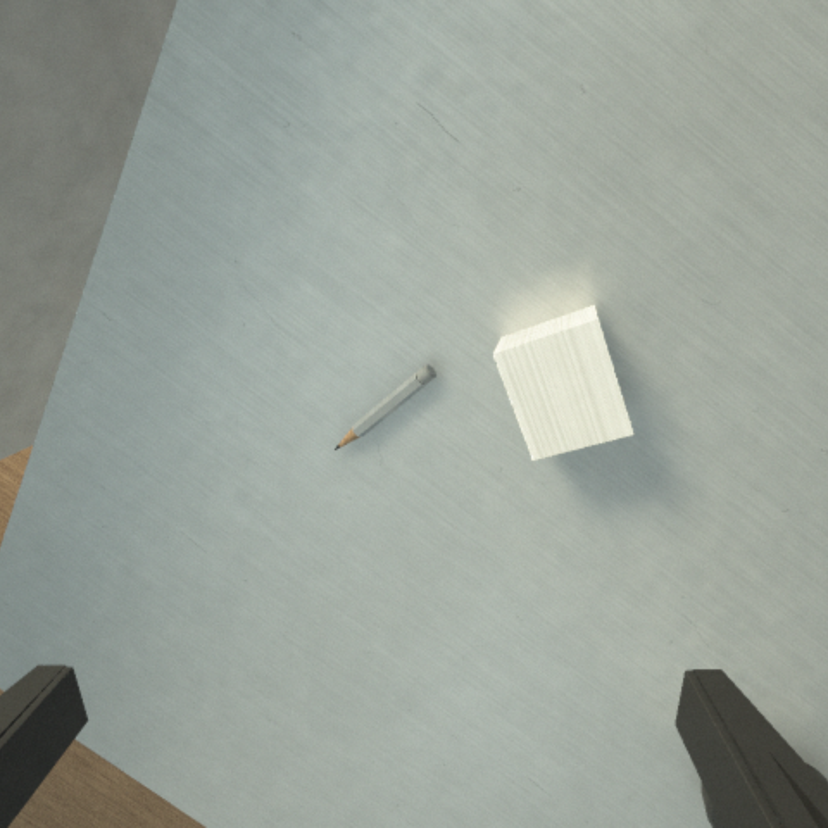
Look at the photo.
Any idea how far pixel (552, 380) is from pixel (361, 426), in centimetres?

Around 13.3 cm

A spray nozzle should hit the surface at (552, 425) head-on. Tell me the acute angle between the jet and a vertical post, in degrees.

Around 0°

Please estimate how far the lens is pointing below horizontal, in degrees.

Around 63°

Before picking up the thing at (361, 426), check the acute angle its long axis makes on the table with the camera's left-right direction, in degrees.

Around 43°

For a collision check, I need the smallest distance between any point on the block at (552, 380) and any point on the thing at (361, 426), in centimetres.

Around 4.5 cm

